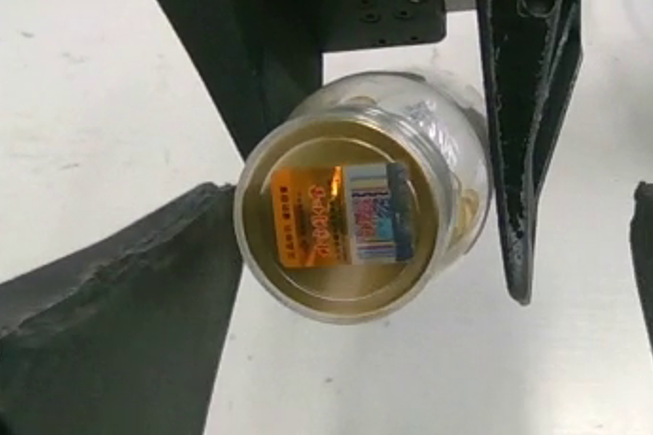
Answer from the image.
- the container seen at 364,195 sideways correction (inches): 0.5 to the left
